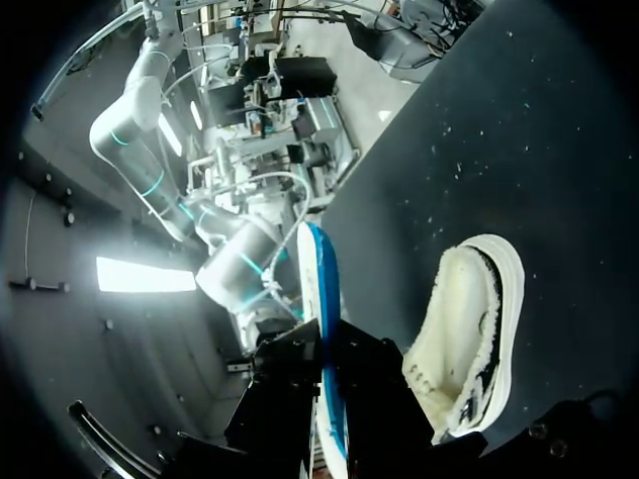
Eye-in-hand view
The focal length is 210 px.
Is it more than 0.3 ft from the camera to the fleece-lined shoe at pixel (x=467, y=330)? -> Yes.
In the actual world, the fleece-lined shoe at pixel (x=467, y=330) is how far from the surface at (x=241, y=222), in feet? Reply in plain English. -> About 1.3 ft, straight-line.
Which is the far one, the surface at (x=353, y=246) or the surface at (x=269, y=190)? Reply in plain English. -> The farther one is the surface at (x=269, y=190).
Judge whether the surface at (x=144, y=259) lies more than 3 ft away from the camera. -> Yes.
depth check: the surface at (x=241, y=222) vs the surface at (x=322, y=188), which is farther
Reply in plain English. -> The surface at (x=322, y=188), by depth.
What's the camera's distance to the surface at (x=191, y=299), in feet? Reply in plain English. -> Its depth is about 13.5 ft.
Please report the distance between the lens and the surface at (x=391, y=98). Give it in feet. Reply in plain English. -> The surface at (x=391, y=98) sits about 3.6 ft away.
Calculate the distance from the surface at (x=322, y=188) to the surface at (x=391, y=98). Give it in feet. Reply in plain English. -> Looks like 5.9 ft.
